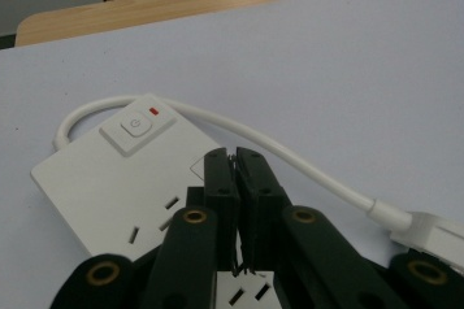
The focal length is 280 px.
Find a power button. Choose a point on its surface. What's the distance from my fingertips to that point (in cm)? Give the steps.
Where the fingertips would meet: at (225, 174), depth ≈ 11.4 cm
Power button: at (135, 122), depth ≈ 16.4 cm
Forward = object depth - fingertip depth = 16.4 - 11.4 = 5.0 cm
Right of the fingertips ≈ -4.8 cm
Down from the fingertips ≈ -2.7 cm
Distance = sqrt(forward^2 + right^2 + down^2) = sqrt(5.0^2 + (-4.8)^2 + (-2.7)^2) = 7.4 cm
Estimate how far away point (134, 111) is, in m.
0.17
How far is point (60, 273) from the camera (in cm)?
14.6
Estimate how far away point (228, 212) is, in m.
0.08
